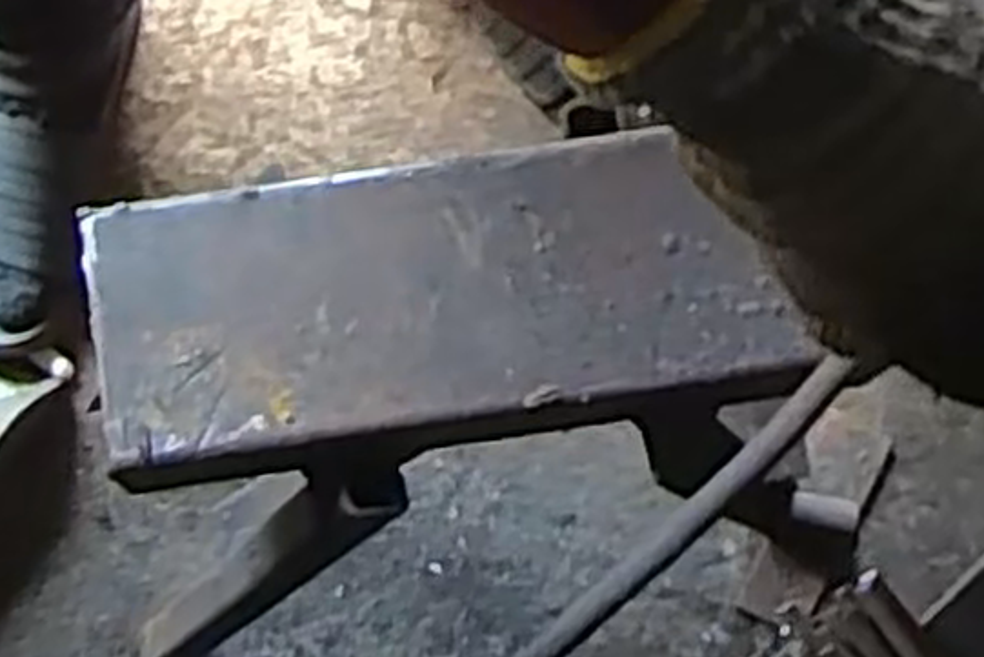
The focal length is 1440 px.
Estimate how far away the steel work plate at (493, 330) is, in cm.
51.9
